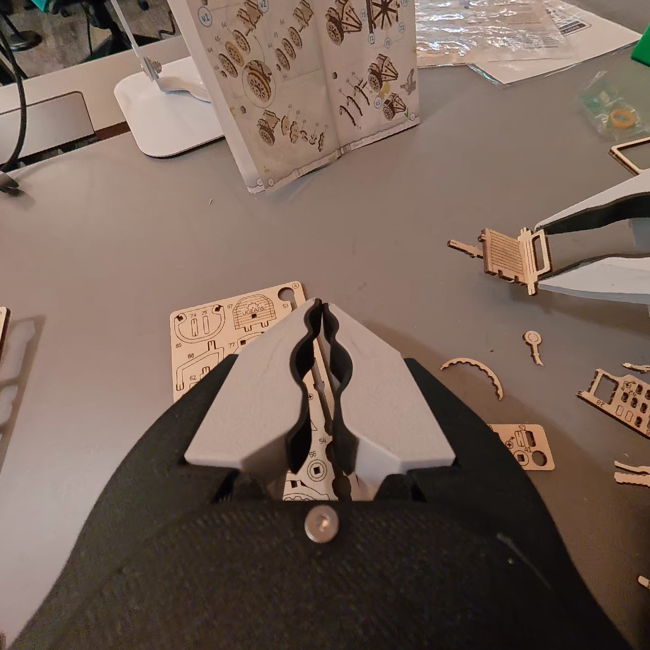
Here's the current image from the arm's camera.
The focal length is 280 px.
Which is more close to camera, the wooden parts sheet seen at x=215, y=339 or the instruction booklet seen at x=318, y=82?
The wooden parts sheet.
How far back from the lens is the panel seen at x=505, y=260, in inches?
6.0 in.
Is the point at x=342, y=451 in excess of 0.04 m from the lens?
Yes.
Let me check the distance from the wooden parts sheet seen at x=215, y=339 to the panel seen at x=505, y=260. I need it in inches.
6.9 in.
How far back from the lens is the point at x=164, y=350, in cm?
18.3 cm.
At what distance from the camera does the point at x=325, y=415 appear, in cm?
15.9 cm.
